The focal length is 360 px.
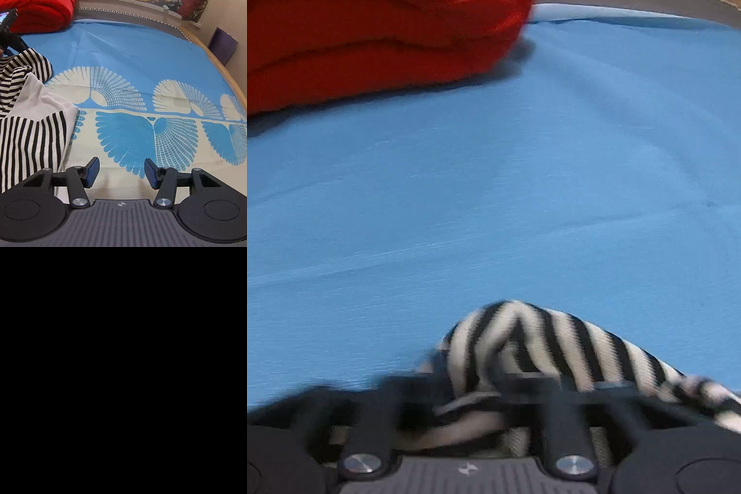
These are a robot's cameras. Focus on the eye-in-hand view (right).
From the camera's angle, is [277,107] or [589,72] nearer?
[277,107]

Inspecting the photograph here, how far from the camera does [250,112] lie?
25.1cm

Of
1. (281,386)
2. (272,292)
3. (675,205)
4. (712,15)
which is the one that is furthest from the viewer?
(712,15)

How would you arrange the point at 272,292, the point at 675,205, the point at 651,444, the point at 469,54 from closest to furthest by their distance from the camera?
the point at 651,444
the point at 272,292
the point at 675,205
the point at 469,54

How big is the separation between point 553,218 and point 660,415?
0.152 metres

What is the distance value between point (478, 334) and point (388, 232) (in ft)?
0.307

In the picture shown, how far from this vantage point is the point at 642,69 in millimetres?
332

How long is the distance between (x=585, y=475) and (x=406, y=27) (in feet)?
0.941

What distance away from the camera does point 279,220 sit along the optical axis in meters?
0.210

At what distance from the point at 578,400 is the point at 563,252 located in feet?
0.409

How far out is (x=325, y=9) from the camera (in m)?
0.194

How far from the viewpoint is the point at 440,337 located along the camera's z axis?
17.2 centimetres

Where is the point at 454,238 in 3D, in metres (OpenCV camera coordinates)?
(-0.023, -0.004, 0.205)

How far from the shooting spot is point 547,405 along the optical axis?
0.265ft

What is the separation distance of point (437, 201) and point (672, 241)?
14.9cm

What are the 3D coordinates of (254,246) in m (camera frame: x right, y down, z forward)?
(-0.154, -0.003, 0.198)

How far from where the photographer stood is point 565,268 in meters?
0.196

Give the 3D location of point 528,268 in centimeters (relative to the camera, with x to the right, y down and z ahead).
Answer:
(1.8, 1.1, 19.6)

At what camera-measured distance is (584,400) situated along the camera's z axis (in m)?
0.083

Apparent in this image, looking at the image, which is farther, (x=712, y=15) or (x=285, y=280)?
(x=712, y=15)

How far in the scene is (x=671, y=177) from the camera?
0.791 ft

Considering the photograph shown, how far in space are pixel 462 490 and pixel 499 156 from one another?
0.720ft
